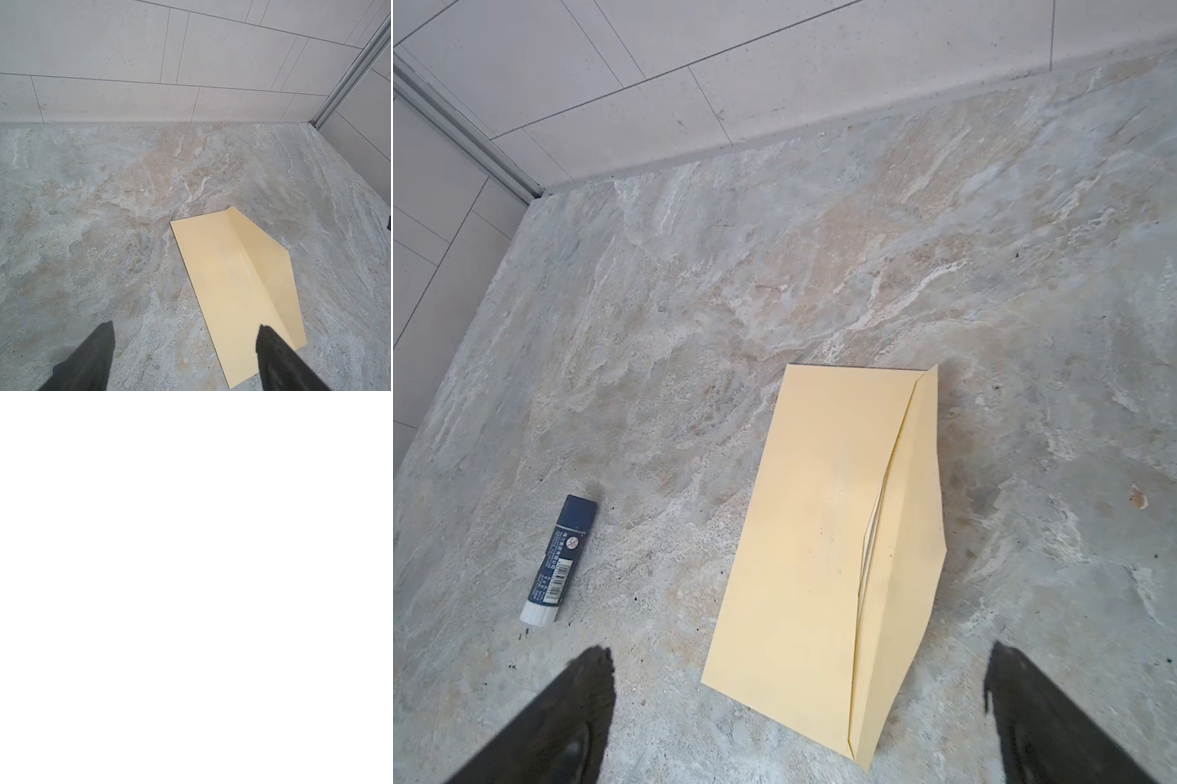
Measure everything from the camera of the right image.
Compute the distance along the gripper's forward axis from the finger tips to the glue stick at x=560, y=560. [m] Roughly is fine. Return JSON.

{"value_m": 0.22}

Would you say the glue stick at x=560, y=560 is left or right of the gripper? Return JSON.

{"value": "left"}

